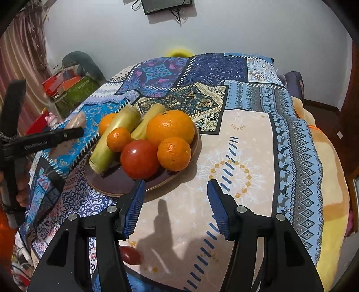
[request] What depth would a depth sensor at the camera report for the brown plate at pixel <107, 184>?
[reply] 17.0 centimeters
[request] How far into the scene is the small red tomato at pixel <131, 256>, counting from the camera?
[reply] 10.6 centimeters
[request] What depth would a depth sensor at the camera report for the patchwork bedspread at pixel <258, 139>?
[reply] 18.0 centimeters
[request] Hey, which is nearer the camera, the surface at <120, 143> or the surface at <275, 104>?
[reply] the surface at <120, 143>
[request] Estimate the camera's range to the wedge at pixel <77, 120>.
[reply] 17.8 centimeters
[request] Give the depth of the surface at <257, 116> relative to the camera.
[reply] 21.1 centimeters
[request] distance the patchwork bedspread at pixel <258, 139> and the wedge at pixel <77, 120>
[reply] 28.0 centimeters
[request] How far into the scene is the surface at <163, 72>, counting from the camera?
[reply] 43.1 centimeters
